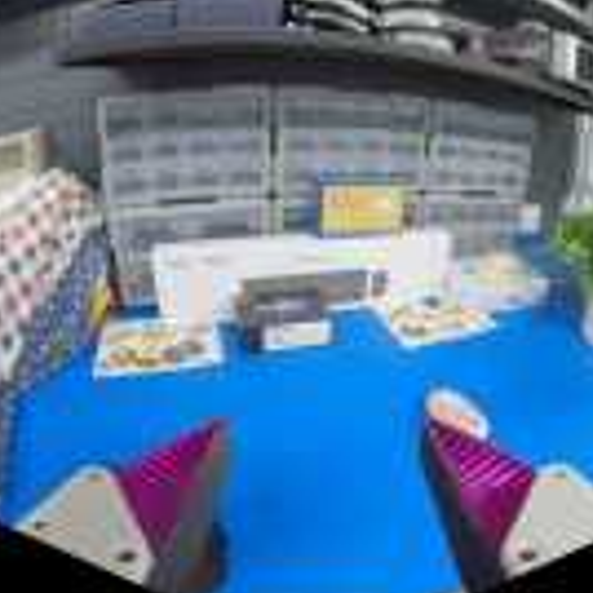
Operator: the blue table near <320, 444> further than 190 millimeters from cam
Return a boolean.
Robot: true
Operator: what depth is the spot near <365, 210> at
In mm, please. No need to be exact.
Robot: 626
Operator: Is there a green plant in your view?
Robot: Yes, at the right edge.
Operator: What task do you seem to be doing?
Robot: I seem to be reaching over a desk with an open gripper, perhaps to pick up one of the items on it.
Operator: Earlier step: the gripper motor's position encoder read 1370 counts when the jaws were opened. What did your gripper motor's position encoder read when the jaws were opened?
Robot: It read 1370 counts.
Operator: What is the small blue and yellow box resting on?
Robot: The long white box.
